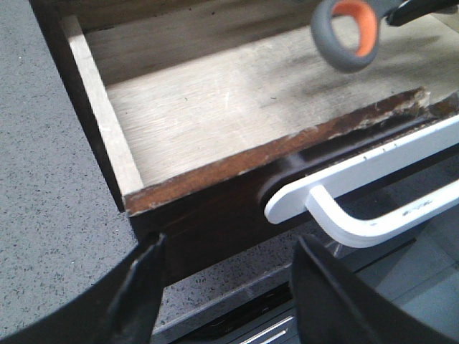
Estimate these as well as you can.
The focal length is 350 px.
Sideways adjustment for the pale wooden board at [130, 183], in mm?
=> Looks like 40 mm left.
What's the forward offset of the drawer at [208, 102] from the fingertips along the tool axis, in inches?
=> Estimated 6.5 in.
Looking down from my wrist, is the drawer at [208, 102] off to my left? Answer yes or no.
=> yes
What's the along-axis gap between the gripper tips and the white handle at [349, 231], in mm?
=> Approx. 29 mm.
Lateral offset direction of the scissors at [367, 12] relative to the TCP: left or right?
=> right
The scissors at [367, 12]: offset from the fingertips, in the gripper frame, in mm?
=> Move the gripper 80 mm right, 78 mm up and 120 mm forward.
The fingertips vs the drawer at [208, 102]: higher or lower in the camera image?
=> In the camera image, the fingertips appear lower than the drawer at [208, 102].
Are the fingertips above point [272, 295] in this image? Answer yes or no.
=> Yes.
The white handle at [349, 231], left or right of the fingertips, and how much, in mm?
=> Estimate: 50 mm right.
